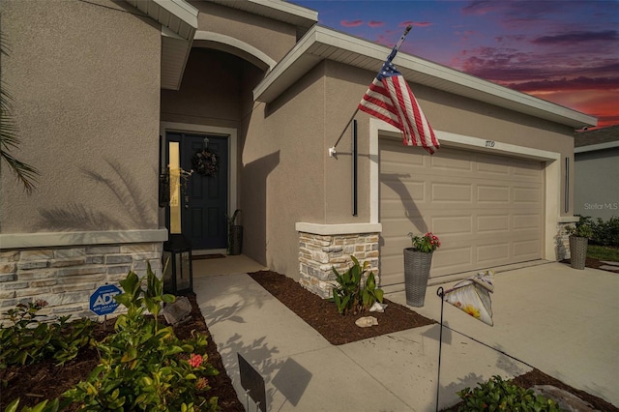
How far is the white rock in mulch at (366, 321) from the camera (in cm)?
330.5
